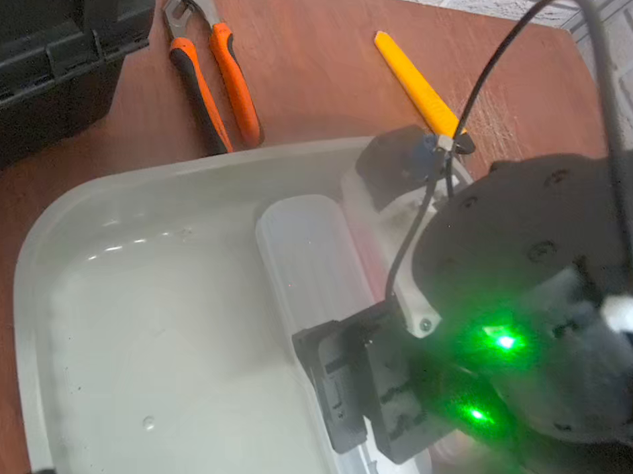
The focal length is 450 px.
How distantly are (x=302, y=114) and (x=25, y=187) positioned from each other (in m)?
0.237

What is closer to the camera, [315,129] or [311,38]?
[315,129]

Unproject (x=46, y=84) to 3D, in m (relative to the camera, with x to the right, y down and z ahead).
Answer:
(-0.130, -0.069, 0.203)

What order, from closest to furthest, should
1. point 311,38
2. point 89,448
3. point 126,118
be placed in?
point 89,448
point 126,118
point 311,38

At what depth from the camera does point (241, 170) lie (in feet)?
0.967

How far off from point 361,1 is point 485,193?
42.9 cm

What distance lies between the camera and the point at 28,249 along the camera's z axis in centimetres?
21.2

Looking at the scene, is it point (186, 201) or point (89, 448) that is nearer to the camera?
point (89, 448)

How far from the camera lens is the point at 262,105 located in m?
0.396

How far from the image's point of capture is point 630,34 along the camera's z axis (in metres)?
0.711

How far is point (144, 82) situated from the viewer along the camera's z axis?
34.5 centimetres

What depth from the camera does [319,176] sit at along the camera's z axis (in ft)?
1.147

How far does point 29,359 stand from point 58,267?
0.064 metres

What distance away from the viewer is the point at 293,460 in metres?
0.299

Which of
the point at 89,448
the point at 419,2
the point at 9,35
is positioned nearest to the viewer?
the point at 9,35

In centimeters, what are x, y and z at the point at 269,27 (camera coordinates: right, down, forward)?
(-4.8, -19.3, 43.5)

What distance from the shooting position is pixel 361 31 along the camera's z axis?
500 millimetres

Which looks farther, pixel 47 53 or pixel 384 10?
pixel 384 10

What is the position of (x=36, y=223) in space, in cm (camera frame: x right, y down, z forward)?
(-14.4, -0.6, 21.7)

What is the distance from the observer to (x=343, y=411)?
24.3cm

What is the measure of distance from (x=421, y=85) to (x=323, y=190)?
0.204 meters

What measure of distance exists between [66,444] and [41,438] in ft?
0.175

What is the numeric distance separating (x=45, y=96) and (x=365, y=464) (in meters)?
0.286
